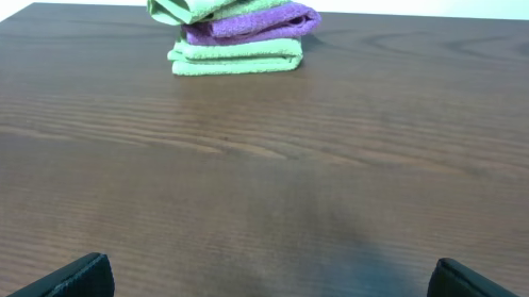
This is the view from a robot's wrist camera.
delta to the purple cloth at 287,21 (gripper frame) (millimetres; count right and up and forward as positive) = 24, 29, 374
